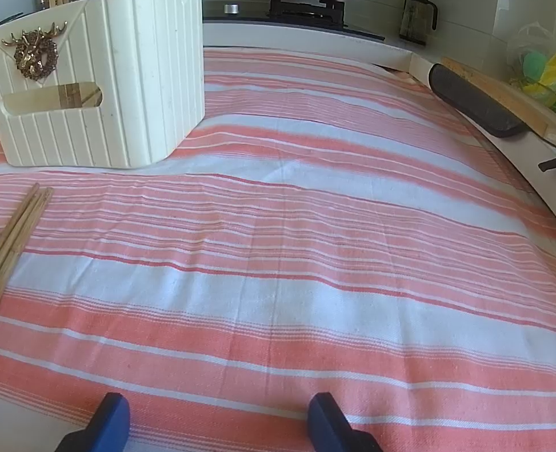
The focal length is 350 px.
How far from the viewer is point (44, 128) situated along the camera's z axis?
0.210 m

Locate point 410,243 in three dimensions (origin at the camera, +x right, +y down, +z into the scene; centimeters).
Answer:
(7.7, 0.7, 19.3)

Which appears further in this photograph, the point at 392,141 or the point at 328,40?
the point at 328,40

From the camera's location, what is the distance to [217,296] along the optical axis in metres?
0.148

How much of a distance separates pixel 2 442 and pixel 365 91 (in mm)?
493

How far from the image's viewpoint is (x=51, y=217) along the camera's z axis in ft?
0.594

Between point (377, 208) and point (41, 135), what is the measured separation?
24.0 cm

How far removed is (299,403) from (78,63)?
222mm

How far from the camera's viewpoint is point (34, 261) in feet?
0.497

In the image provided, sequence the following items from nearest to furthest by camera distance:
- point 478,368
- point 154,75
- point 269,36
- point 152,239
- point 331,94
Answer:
point 478,368
point 152,239
point 154,75
point 331,94
point 269,36

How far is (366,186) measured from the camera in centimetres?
23.5

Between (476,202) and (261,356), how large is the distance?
8.64 inches

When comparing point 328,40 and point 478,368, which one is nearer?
point 478,368

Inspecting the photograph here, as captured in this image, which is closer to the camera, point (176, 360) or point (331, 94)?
point (176, 360)

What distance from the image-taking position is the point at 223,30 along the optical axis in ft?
1.959

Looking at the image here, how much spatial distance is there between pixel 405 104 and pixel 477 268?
0.313m

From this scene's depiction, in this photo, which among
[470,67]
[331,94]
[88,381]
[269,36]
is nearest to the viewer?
[88,381]

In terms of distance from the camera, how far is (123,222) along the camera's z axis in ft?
0.592

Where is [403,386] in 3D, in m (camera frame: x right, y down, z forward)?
(0.052, 0.060, 0.123)

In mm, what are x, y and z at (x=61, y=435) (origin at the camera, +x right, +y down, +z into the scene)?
(-74, 70, 88)

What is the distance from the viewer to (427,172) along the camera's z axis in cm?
27.1

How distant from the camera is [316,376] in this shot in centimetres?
12.3

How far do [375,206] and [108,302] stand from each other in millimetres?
163
